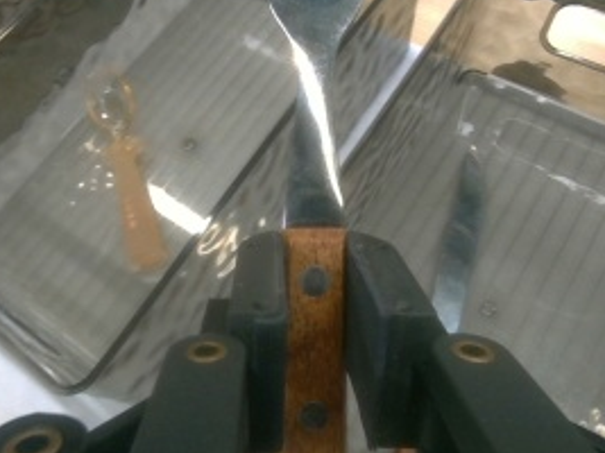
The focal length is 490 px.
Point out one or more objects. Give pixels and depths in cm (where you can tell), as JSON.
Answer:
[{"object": "pale wooden spoon", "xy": [130, 204], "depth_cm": 27.2}, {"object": "metal utensil", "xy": [311, 137]}]

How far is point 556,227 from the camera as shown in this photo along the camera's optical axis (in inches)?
9.90

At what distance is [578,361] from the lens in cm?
22.5

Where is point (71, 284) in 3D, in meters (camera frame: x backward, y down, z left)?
(-0.255, 0.031, 0.124)

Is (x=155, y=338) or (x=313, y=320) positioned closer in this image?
(x=313, y=320)

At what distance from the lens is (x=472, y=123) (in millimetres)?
281

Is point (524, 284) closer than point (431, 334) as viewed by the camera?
No

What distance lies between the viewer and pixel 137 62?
0.314 metres

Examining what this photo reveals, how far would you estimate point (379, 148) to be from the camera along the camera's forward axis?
21.8 cm

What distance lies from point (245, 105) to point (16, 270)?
161 mm

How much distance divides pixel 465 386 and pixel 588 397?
0.642 ft

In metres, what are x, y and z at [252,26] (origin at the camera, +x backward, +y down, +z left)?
(-0.322, -0.131, 0.033)

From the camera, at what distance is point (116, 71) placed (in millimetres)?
307

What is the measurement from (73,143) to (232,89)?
102mm

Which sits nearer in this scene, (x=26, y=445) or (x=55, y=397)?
(x=26, y=445)

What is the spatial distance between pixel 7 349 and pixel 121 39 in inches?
7.72

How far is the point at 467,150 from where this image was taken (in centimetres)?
27.4

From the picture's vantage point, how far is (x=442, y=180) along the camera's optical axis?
267 millimetres
